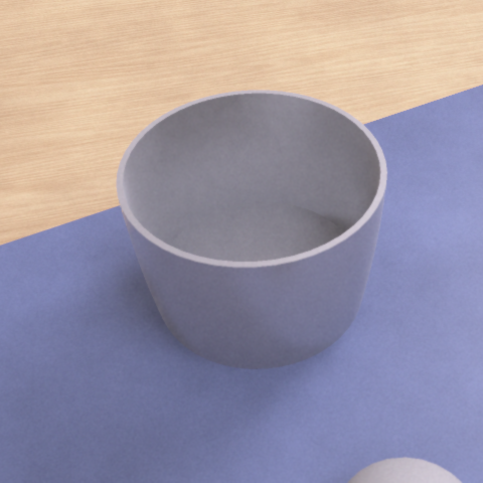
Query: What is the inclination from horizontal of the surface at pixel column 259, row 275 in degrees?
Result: 89
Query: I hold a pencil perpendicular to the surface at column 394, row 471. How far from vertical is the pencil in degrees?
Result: 35
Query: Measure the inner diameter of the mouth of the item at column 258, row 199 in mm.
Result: 85
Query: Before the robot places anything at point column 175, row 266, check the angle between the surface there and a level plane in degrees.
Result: 89
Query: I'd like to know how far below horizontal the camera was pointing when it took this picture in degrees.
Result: 46
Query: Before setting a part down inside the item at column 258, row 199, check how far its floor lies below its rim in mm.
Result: 52
